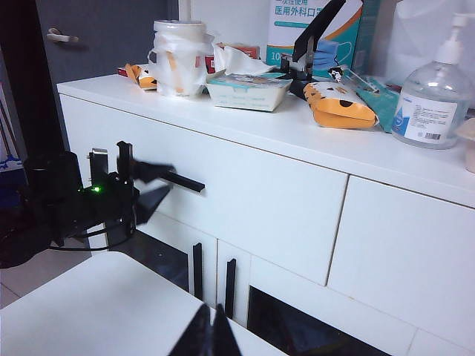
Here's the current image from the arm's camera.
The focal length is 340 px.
Advance the TCP 19 centimetres along its approach direction: would it remain short of the bottle?
Yes
Determine whether the drawer near (404, 261) is within 30 centimetres of the end-effector fingertips.
No
What's the sideways correction so the jaws line up with the bottle? [centimetres] No need to be exact. Write numbers in words.
Twenty-four centimetres to the right
